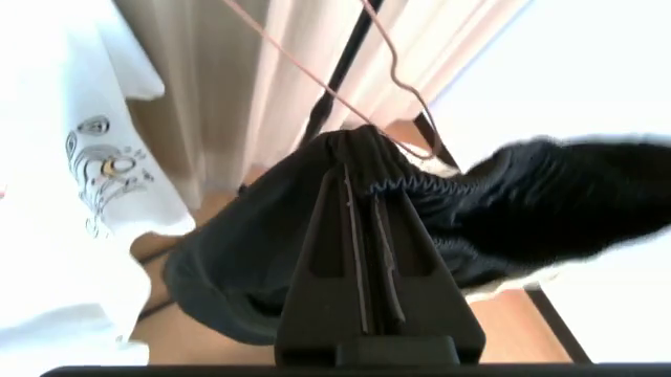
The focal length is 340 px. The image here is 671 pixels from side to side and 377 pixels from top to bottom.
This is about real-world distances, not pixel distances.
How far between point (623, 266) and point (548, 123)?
580 millimetres

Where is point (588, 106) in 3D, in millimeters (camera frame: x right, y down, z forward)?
(838, -262, 1109)

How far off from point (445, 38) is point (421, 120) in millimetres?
626

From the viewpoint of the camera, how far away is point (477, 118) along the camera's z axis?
1466 millimetres

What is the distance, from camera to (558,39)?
1.111 meters

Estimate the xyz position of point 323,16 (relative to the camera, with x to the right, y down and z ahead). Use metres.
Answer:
(-0.017, -0.362, 0.728)

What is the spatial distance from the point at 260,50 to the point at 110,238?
436 millimetres

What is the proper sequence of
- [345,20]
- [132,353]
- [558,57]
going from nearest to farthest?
[132,353] < [345,20] < [558,57]

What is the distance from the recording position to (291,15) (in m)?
0.718

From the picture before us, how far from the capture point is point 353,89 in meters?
1.087

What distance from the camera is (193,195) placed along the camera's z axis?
43.68 inches

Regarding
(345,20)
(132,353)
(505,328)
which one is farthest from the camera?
(505,328)

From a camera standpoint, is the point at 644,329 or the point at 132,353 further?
the point at 644,329

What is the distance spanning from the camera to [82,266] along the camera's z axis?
0.399 meters

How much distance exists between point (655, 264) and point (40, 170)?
159.3cm

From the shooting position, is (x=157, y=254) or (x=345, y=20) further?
(x=157, y=254)

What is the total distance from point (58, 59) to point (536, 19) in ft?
4.347

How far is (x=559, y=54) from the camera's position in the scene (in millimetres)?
1128

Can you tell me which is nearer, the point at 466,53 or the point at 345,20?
the point at 345,20

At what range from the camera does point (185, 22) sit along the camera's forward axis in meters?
0.581

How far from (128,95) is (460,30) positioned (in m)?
1.022

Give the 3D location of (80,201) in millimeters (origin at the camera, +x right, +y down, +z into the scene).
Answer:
(-292, 18, 396)

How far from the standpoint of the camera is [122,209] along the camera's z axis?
65.4cm
